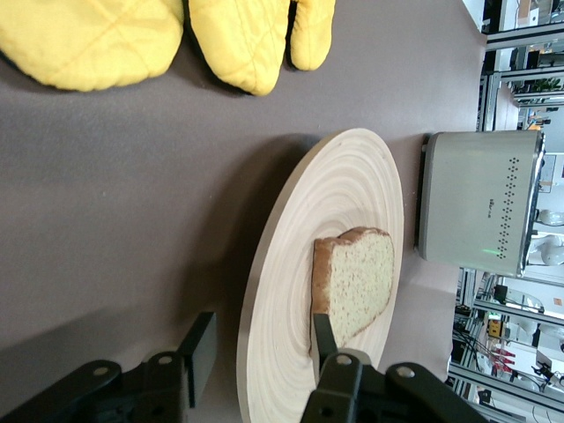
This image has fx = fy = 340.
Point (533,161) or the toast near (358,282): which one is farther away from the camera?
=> point (533,161)
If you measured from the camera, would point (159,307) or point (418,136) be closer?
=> point (159,307)
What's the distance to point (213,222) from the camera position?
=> 22.2 centimetres
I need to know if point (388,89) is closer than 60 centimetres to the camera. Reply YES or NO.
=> YES
